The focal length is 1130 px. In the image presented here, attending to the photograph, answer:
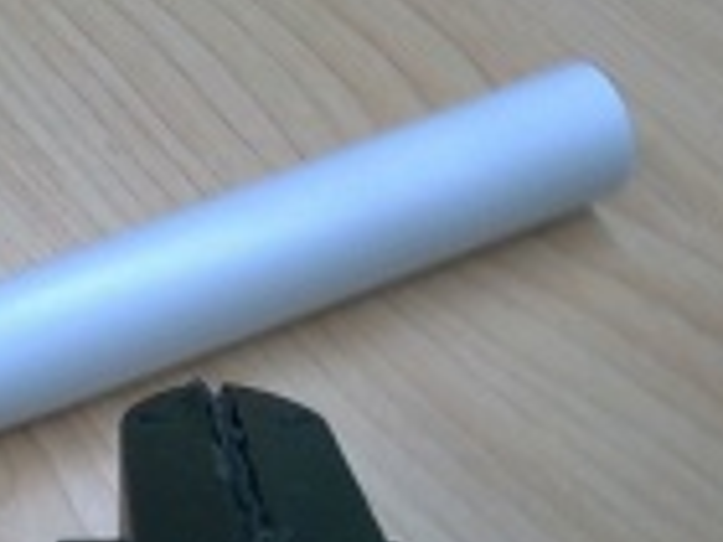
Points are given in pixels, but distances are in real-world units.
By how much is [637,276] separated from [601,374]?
0.023 m

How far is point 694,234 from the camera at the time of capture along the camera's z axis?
224 mm

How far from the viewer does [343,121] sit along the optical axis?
0.235 m

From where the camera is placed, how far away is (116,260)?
0.187 meters

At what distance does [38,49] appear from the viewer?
24.3 cm

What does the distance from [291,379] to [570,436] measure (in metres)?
0.047

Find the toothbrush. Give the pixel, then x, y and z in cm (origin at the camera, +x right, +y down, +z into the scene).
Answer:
(111, 317), at (-4.1, 0.7, 18.2)

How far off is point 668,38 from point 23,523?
6.49 inches

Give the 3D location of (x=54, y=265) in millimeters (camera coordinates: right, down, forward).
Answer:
(-52, -1, 186)

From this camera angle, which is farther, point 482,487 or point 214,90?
point 214,90

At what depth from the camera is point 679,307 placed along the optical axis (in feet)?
0.703

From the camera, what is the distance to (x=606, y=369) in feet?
0.674

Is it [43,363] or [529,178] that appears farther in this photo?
[529,178]

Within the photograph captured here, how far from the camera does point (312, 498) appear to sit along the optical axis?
0.087 m

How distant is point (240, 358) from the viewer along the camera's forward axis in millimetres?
200

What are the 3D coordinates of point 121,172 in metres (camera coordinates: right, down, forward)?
(-0.048, -0.020, 0.223)

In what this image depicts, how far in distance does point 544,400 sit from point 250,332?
51 millimetres
